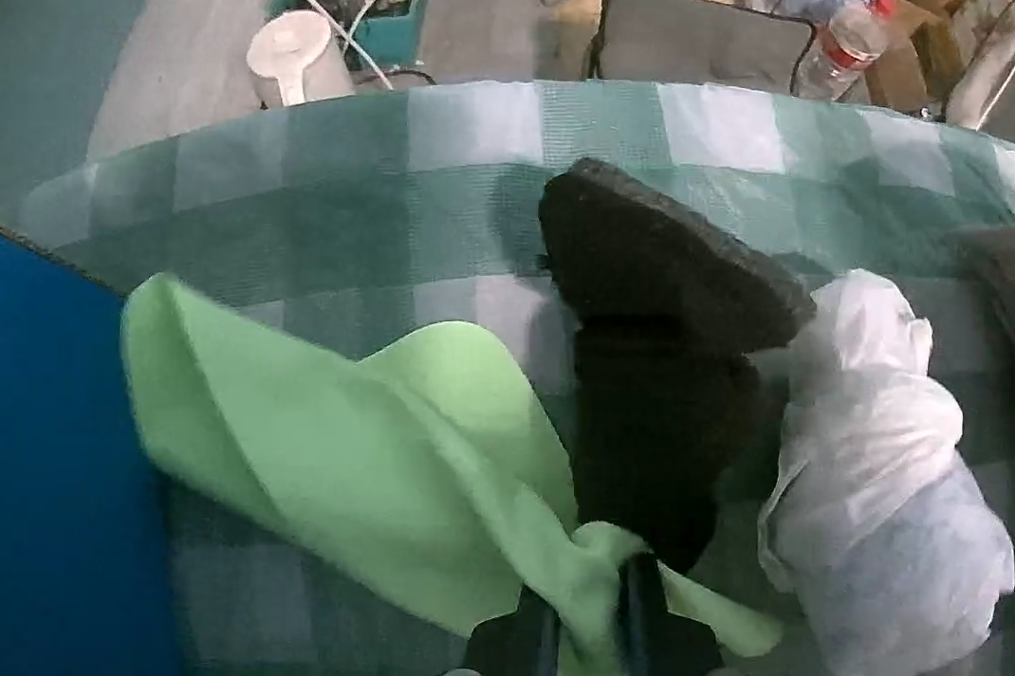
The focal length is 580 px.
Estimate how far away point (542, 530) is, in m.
0.108
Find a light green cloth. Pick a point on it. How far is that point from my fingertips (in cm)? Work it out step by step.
Where the fingertips would meet: pixel (584, 572), depth ≈ 13.1 cm
Light green cloth: pixel (362, 447), depth ≈ 11.1 cm
Ahead = object depth - fingertip depth = 11.1 - 13.1 = -2.0 cm
Right of the fingertips ≈ -4.5 cm
Down from the fingertips ≈ -3.0 cm
Distance = √(ahead² + right² + down²) = √((-2.0)² + (-4.5)² + (-3.0)²) = 5.8 cm
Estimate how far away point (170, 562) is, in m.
0.119
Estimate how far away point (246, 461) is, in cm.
10.9
